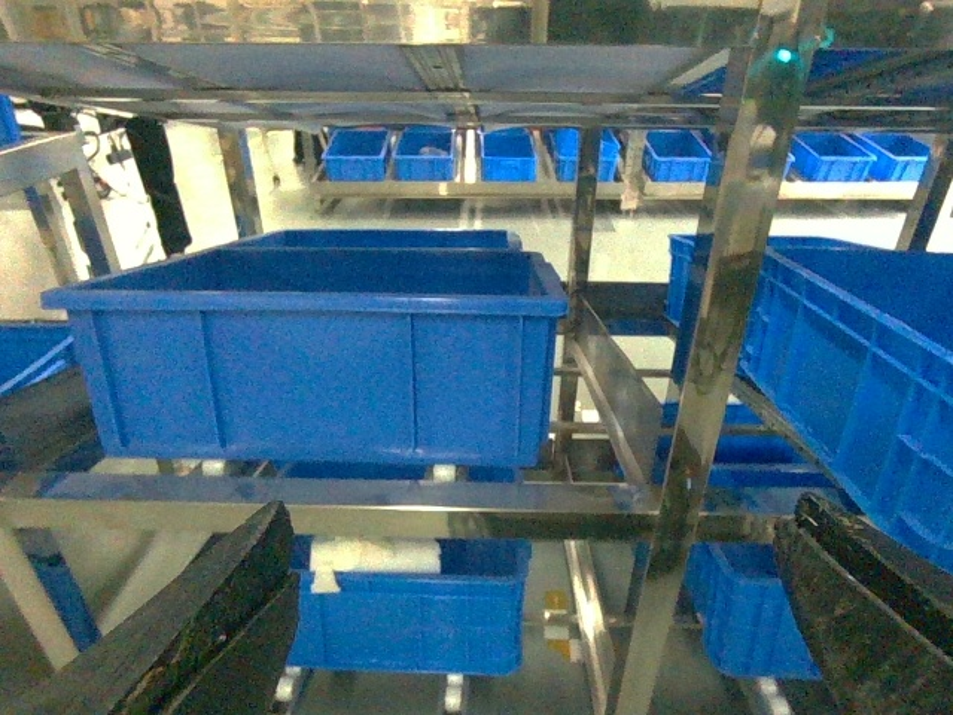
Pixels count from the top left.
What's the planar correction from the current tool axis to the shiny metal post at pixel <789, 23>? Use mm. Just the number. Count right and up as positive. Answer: [163, 69]
